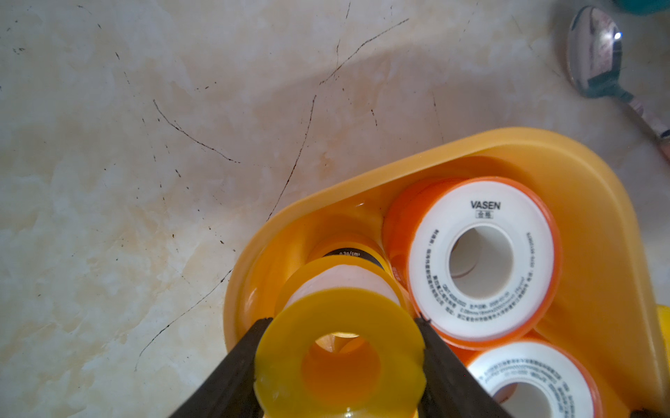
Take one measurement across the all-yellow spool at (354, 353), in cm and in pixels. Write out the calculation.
True span ≈ 5.2 cm
Opposite edges: (256, 353), (423, 353)
Apparent span = 423 − 256 = 167 px
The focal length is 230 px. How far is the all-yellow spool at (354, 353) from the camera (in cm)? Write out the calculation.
Depth = focal length × true span ÷ apparent span = 230 × 5.2 ÷ 167 = 7.2 cm
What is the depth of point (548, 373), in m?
0.10
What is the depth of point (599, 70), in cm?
13.0
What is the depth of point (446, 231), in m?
0.10
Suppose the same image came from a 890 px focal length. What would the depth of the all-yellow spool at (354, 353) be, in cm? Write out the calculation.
Depth = focal length × true span ÷ apparent span = 890 × 5.2 ÷ 167 = 27.7 cm
